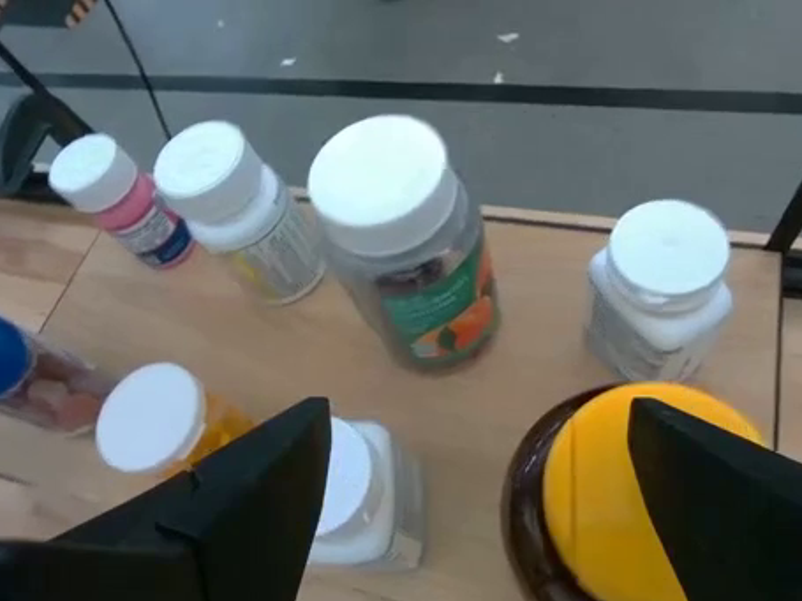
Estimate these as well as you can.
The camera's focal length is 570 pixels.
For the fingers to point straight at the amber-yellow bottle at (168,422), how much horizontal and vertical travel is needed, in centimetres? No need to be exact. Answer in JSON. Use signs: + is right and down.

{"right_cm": -12, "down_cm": 6}

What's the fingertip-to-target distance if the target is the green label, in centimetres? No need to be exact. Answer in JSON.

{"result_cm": 12}

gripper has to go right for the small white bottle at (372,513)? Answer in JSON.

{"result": false}

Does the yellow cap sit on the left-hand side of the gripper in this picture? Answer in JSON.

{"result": false}

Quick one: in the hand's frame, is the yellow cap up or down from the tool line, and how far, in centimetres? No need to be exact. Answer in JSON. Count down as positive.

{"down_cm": 2}

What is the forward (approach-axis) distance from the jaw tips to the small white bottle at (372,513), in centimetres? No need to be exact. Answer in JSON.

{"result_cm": 6}

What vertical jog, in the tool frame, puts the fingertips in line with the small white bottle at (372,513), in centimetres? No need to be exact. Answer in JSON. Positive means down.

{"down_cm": 7}

